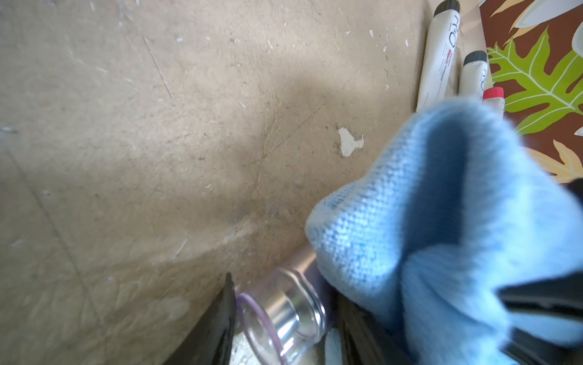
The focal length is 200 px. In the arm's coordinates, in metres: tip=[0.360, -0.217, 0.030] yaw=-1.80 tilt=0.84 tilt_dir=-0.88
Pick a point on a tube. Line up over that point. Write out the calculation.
Tube: pixel (284, 303)
Spot straight below the gripper: (289, 294)
Offset right in the image ~ -0.007 m
Offset up in the image ~ 0.000 m
Image right, in the arm's axes = (cos(yaw), sin(yaw)) = (cos(-1.80), sin(-1.80)) = (-0.227, -0.974)
Image up, in the arm's axes = (-sin(yaw), cos(yaw)) = (0.974, -0.227)
Move = offset right * image right + offset up * image up = -0.007 * (-0.227, -0.974) + 0.000 * (0.974, -0.227) = (0.002, 0.007) m
Target = tip + move = (0.360, -0.217) + (0.002, 0.007) = (0.362, -0.210) m
Distance to move = sqrt(0.002**2 + 0.007**2) = 0.007 m
Lined up already (within 0.02 m)? 0.007 < 0.02, so yes
